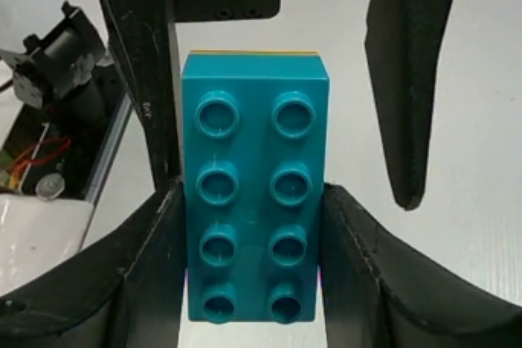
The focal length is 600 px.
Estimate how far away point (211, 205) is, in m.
0.135
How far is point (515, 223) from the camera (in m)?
0.511
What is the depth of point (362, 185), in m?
0.557
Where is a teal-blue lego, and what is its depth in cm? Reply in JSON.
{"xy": [255, 107], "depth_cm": 12.9}
